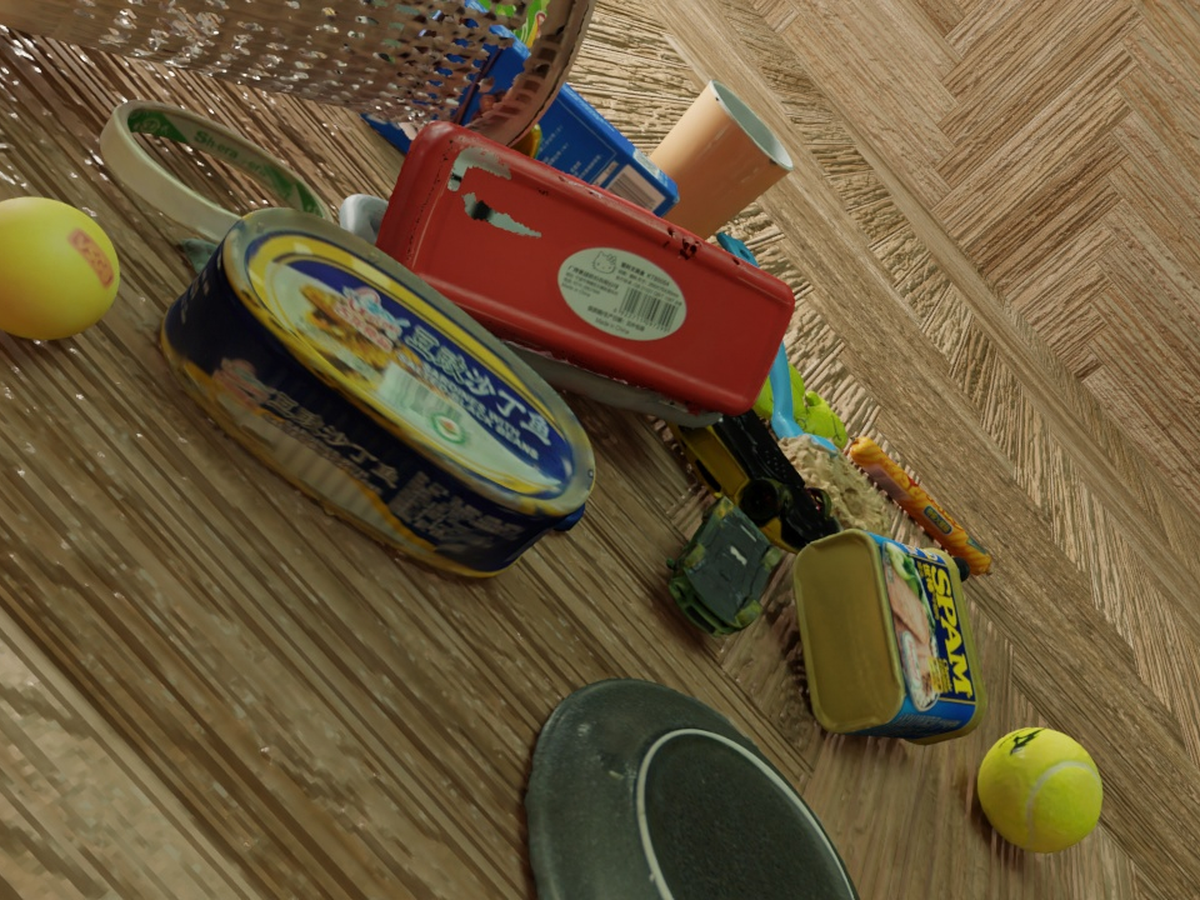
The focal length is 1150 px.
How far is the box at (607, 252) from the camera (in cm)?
54.0
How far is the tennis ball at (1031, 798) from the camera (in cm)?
61.9
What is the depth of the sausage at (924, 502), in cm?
88.5
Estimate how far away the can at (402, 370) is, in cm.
39.8
